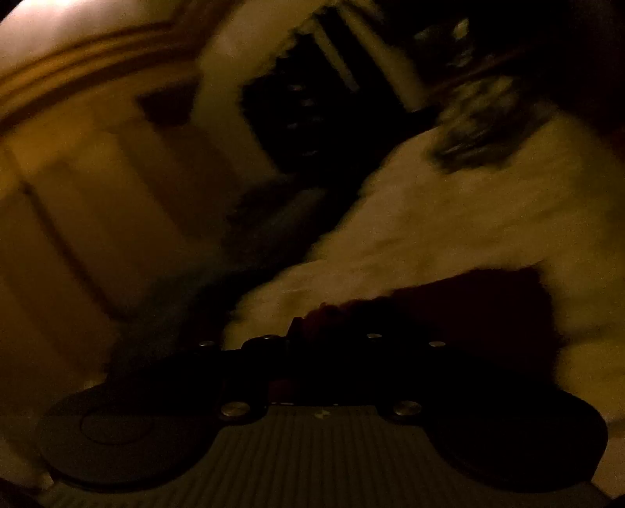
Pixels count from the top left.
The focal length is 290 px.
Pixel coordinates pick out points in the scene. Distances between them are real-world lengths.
<question>Can you estimate how far point 378,192 is from point 168,106?</question>
<answer>approximately 2549 mm</answer>
<question>I wonder if point 487,199 is further away from the camera than point 378,192. Answer yes or no.</question>
<answer>no</answer>
<question>What's the spatial distance between point 334,270 and point 247,299?</question>
<answer>approximately 196 mm</answer>
<question>What's the z-distance of point 168,106 from the camera?</question>
<answer>approximately 2213 mm</answer>
<question>Please determine whether point 247,299 is closer to the camera than point 538,270. Answer yes or no.</question>
<answer>no</answer>
<question>Quick one: depth of point 240,48?</question>
<answer>approximately 1975 mm</answer>
<question>what depth is point 334,270 at</question>
<answer>approximately 549 mm</answer>
